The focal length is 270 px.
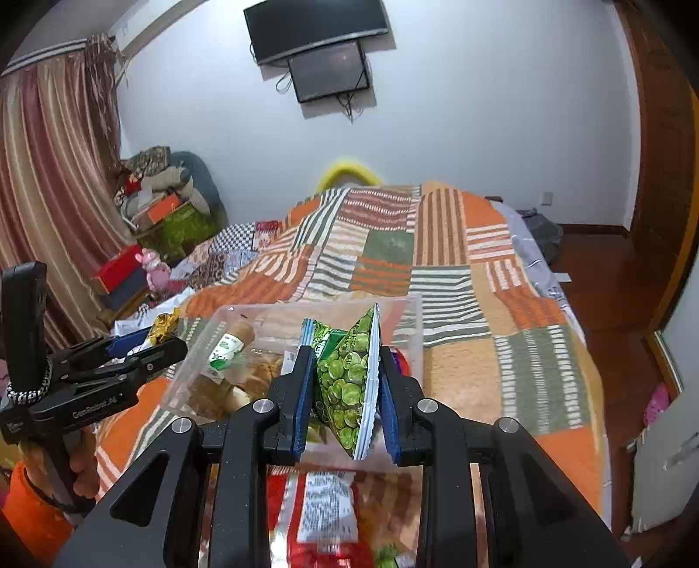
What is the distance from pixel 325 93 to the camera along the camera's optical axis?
1115 millimetres

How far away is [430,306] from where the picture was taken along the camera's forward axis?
430 millimetres

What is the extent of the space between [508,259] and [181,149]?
1988 millimetres

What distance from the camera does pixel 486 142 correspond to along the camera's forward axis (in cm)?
117.5

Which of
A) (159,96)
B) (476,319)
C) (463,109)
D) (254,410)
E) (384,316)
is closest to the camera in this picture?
(254,410)

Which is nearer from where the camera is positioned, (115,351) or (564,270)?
(115,351)

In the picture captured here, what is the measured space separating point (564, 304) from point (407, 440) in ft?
1.779

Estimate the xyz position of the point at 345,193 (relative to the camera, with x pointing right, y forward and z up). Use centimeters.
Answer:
(1.2, 70.8, 26.4)

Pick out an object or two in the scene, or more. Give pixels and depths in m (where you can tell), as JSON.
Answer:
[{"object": "clear box", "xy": [410, 320]}, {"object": "green bag", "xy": [350, 384], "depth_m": 0.098}, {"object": "bottle", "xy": [230, 345], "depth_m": 0.269}, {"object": "yellow bag", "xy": [163, 325], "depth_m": 0.190}, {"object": "red pack", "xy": [324, 516], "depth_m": 0.134}]

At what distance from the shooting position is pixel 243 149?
56.51 inches

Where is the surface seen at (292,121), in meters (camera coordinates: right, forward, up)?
(-0.280, 1.300, 0.955)

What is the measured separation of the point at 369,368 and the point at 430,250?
51.9cm

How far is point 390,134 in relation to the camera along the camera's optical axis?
1273mm

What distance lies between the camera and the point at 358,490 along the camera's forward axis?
0.184 m

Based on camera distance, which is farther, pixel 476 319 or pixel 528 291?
pixel 528 291

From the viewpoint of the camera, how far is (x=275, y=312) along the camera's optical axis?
0.304m

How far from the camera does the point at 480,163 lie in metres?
1.267

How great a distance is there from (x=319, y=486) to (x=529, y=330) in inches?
10.28
